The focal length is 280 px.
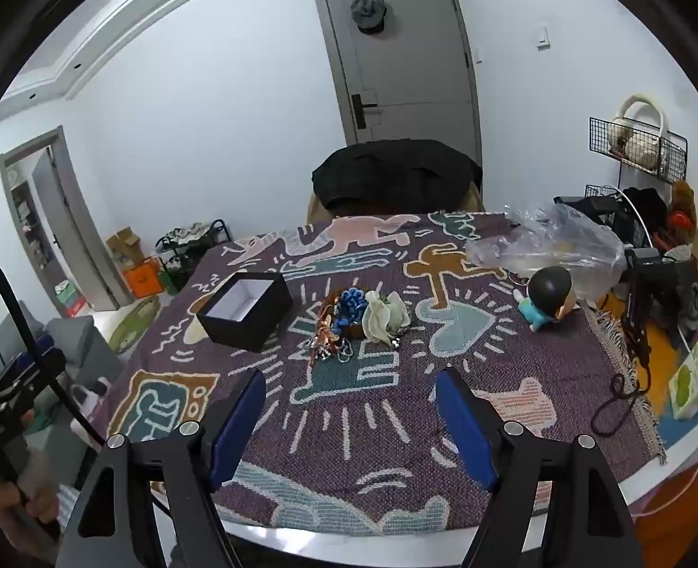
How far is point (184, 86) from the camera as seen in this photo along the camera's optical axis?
53.00 inches

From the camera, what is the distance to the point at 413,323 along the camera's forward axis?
1.215ft

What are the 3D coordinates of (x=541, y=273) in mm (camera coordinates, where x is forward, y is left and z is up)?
(285, -236, 16)

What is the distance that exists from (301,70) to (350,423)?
73.49 inches

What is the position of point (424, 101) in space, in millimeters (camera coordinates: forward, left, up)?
(1434, -472, 1154)

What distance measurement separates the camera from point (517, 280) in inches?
15.68

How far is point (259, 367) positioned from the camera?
35.1 cm

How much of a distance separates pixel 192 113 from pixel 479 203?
1.94 meters

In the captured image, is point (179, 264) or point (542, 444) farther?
point (179, 264)

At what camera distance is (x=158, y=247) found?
183.0 cm

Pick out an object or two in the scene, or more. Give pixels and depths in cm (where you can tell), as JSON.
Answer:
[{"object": "jewelry", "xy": [346, 324], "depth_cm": 34.9}, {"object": "open black box", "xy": [246, 310]}]

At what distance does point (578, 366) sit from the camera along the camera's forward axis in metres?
0.24

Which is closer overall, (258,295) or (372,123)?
(258,295)

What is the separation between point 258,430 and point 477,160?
1949mm

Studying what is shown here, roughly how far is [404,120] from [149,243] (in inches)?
92.26

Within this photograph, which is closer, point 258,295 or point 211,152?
point 258,295

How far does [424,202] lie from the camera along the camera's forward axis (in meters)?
0.71

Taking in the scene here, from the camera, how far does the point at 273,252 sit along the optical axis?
641mm
